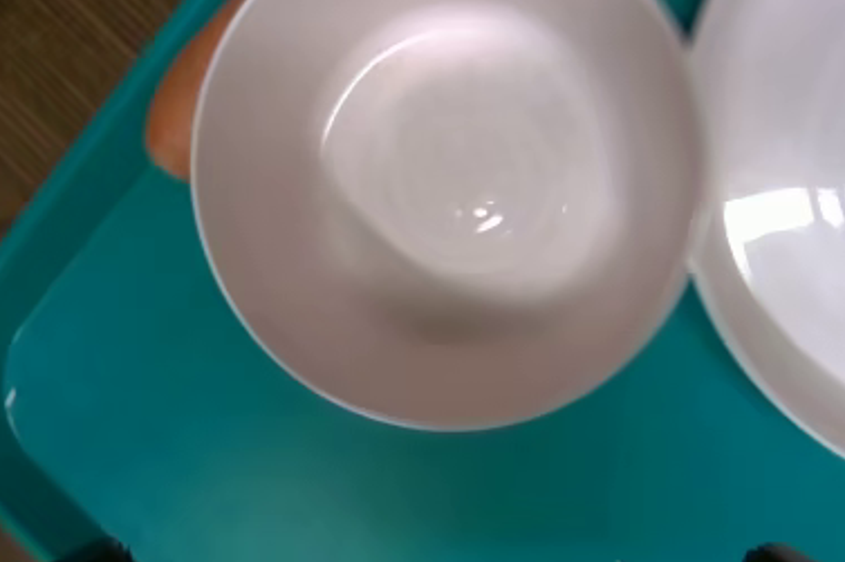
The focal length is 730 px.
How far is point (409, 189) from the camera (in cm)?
20.5
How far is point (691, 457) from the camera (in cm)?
20.9
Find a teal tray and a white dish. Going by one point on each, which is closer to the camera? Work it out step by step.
Teal tray: pixel (368, 549), depth ≈ 23.0 cm
White dish: pixel (449, 148), depth ≈ 20.2 cm
Compare the depths: 20.2 < 23.0
Answer: white dish
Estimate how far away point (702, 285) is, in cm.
18.7
